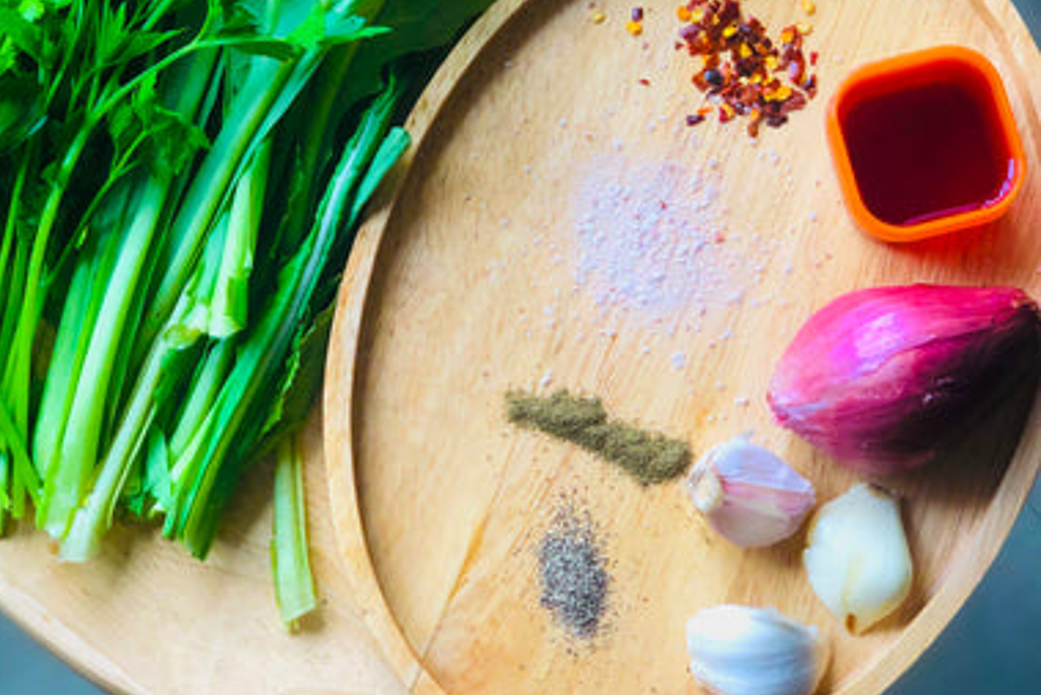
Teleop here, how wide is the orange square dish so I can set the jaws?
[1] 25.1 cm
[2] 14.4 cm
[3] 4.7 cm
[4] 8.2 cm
[3] 4.7 cm
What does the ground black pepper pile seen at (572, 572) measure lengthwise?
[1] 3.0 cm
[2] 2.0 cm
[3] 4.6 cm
[1] 3.0 cm
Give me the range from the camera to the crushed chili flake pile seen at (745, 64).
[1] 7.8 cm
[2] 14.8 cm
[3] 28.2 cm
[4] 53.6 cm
[4] 53.6 cm
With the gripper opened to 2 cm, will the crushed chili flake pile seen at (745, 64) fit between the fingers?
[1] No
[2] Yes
[1] No
